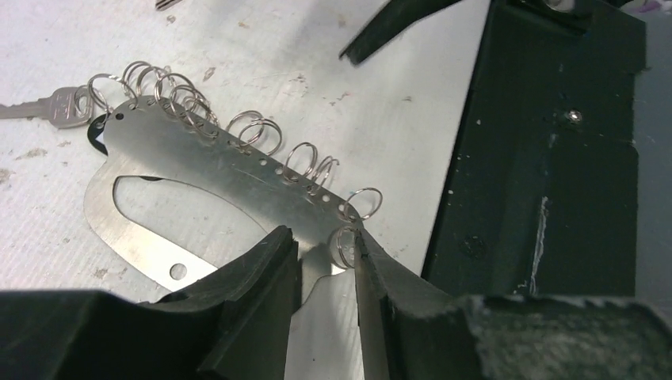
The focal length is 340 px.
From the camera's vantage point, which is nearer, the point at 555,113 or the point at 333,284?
the point at 333,284

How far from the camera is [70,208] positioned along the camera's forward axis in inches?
6.56

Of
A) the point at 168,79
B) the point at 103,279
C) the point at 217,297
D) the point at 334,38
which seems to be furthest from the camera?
the point at 334,38

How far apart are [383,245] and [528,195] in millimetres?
106

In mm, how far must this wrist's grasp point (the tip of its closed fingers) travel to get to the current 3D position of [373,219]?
54

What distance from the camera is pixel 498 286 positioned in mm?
198

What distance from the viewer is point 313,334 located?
17.1 centimetres

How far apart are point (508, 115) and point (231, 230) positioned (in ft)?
0.649

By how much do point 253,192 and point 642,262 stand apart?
0.824ft

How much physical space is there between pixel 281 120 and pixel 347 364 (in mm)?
138

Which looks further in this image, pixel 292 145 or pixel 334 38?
pixel 334 38

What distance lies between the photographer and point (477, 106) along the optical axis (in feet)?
0.769

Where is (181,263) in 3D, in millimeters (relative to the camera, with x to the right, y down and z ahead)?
(-75, 34, 169)

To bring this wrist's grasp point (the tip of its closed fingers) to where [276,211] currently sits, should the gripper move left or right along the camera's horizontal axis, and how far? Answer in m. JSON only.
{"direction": "left", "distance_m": 0.026}

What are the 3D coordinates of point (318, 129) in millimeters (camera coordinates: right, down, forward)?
(-10, -39, 205)

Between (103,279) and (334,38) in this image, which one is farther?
(334,38)

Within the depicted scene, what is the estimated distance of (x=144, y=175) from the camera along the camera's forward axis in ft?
0.580

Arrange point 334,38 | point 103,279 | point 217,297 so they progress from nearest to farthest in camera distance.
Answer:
point 217,297 → point 103,279 → point 334,38

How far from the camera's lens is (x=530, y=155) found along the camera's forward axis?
230 millimetres

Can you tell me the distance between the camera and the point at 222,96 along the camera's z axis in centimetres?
20.0

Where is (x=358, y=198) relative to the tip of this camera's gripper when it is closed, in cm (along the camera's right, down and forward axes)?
(1.9, -1.5, 4.8)

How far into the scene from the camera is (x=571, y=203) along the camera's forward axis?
0.224 m

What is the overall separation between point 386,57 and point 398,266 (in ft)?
0.579

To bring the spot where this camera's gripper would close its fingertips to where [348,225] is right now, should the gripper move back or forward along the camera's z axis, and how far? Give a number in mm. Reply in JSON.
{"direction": "forward", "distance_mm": 41}

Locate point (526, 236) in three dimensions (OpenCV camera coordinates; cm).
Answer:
(11.9, 2.6, 21.1)

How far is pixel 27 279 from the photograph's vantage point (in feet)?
0.507
